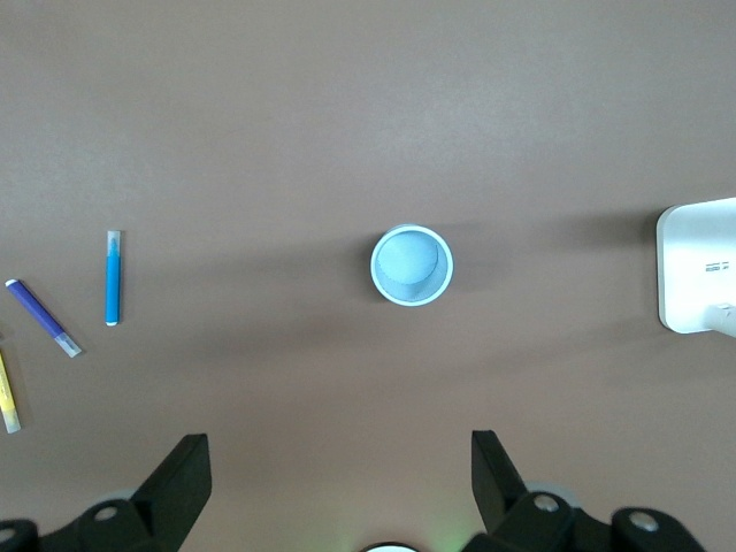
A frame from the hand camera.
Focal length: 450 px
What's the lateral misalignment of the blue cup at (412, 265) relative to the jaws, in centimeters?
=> I'd say 6.9 centimeters right.
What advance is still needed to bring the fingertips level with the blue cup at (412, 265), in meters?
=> 0.425 meters or so.
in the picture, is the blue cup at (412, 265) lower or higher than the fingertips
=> The blue cup at (412, 265) is higher in the picture.
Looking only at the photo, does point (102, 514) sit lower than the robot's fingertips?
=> Yes.
